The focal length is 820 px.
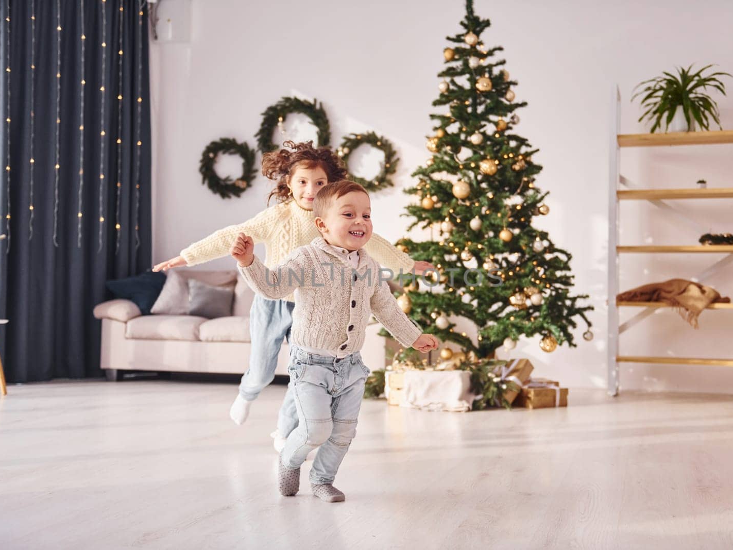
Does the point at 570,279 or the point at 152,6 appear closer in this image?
the point at 570,279

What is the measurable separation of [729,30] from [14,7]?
14.9ft

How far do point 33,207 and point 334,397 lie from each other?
3721 mm

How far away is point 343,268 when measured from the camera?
7.53 ft

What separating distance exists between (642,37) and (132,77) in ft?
11.9

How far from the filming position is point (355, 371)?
7.69 ft

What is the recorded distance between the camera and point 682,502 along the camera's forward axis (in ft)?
7.82

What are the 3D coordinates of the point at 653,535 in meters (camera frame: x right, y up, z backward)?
(0.72, -0.66, -2.06)

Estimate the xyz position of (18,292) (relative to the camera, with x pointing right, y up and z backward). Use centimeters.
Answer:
(-219, -11, -522)

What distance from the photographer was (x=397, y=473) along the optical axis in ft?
8.97

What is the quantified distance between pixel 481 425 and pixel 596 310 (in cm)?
193

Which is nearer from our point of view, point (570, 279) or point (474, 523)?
point (474, 523)

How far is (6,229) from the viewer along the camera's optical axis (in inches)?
203

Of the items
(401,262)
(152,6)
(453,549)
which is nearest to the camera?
(453,549)

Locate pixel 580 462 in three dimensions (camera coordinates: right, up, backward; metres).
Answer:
(0.77, -0.68, -2.95)

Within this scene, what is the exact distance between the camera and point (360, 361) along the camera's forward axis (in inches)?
94.0

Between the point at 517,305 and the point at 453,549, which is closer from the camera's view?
the point at 453,549

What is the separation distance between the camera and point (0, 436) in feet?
11.1

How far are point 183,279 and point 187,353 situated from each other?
68 centimetres

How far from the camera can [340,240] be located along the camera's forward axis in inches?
90.0

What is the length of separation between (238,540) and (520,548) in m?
0.68

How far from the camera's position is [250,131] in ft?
20.5

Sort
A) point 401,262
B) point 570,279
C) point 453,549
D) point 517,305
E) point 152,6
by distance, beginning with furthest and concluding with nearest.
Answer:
point 152,6 → point 570,279 → point 517,305 → point 401,262 → point 453,549
